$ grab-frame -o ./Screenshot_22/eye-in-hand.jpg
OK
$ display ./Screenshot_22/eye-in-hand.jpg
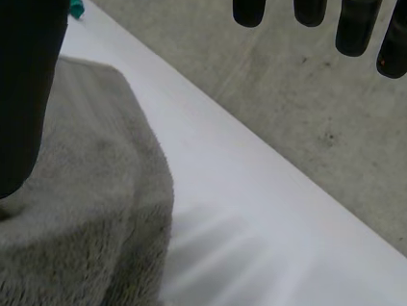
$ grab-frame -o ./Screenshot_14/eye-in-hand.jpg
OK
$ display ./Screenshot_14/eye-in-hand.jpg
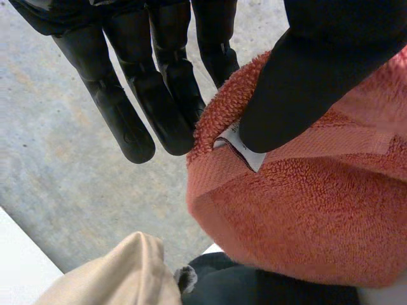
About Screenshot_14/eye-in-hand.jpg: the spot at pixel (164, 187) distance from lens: 0.61 m
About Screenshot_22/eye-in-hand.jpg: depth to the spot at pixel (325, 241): 0.43 m
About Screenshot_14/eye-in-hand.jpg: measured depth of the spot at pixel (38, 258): 0.55 m
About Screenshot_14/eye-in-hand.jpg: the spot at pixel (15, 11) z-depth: 0.57 m
